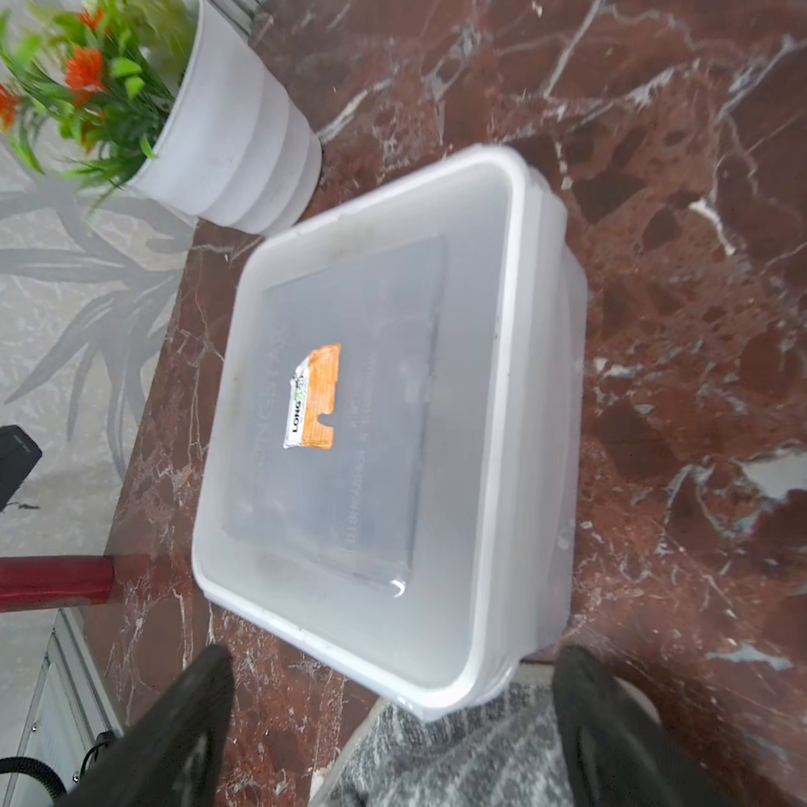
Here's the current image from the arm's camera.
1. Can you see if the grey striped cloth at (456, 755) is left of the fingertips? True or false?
False.
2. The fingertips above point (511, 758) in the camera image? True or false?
True.
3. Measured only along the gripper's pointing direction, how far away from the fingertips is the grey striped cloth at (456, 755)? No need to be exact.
~26 mm.
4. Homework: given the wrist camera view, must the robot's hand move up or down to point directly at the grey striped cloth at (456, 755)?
Down.
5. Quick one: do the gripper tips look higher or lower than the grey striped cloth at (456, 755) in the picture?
Higher.
